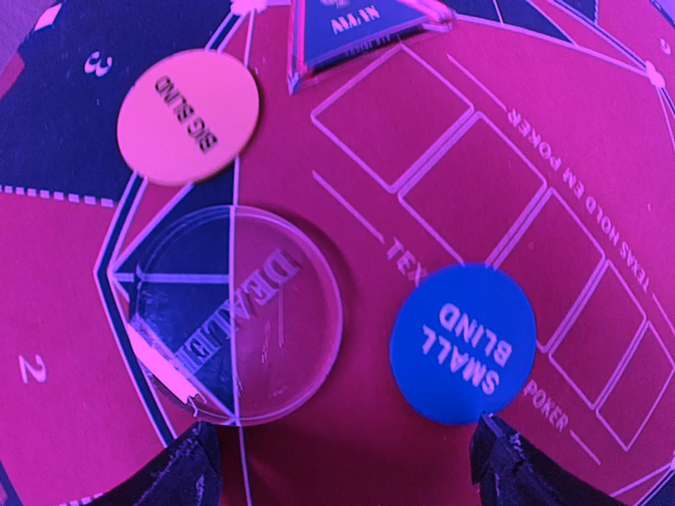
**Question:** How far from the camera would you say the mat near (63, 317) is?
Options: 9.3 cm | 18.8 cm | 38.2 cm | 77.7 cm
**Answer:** 9.3 cm

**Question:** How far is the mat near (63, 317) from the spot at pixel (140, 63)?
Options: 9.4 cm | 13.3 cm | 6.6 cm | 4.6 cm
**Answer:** 9.4 cm

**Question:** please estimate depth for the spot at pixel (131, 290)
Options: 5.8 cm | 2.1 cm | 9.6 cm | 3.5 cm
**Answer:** 9.6 cm

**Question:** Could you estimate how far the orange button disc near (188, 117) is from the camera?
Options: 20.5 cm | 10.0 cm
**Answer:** 10.0 cm

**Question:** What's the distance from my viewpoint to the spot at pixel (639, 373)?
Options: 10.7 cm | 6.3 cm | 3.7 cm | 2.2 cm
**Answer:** 10.7 cm

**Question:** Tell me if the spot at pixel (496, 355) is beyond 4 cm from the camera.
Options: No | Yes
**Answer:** Yes

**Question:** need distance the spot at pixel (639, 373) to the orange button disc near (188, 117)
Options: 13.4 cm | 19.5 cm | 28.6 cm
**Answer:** 19.5 cm

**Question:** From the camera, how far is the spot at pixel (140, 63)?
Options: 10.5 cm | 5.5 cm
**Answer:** 10.5 cm

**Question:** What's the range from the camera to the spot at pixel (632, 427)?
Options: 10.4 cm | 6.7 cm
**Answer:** 10.4 cm

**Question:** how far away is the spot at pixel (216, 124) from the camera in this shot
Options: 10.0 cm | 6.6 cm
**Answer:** 10.0 cm

